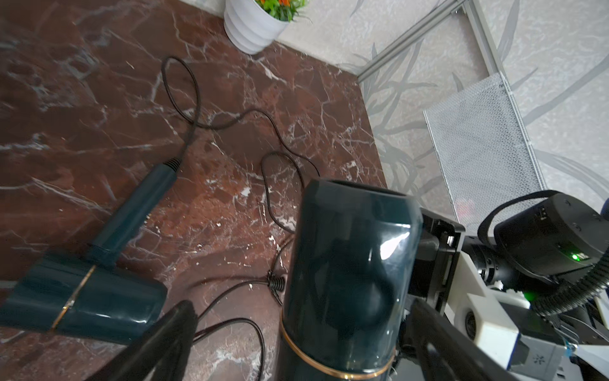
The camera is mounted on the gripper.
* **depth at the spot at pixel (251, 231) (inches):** 16
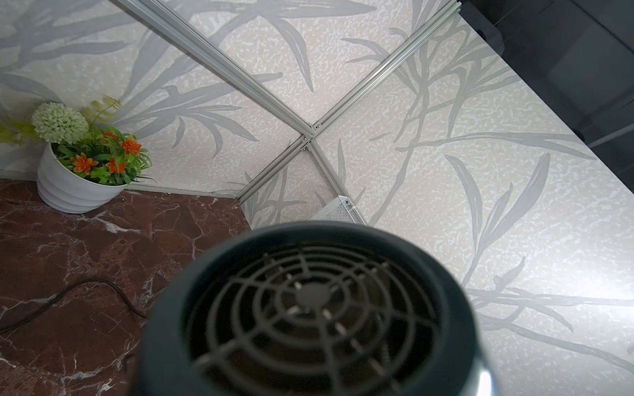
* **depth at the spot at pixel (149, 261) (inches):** 21
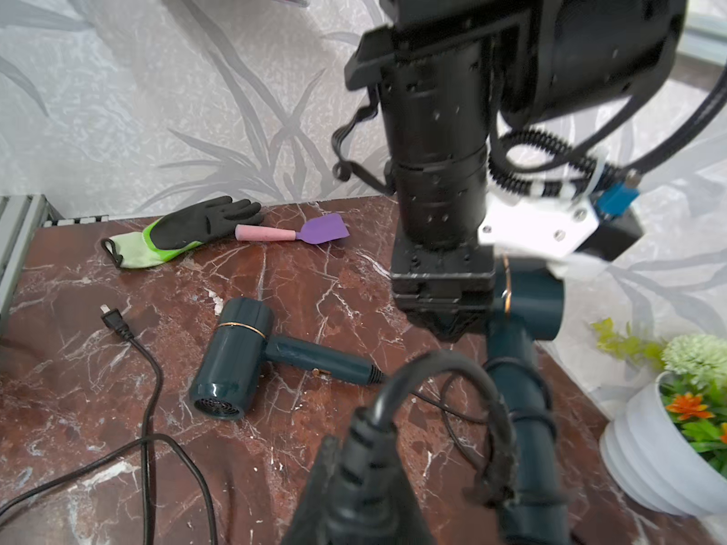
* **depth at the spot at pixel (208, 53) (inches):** 19
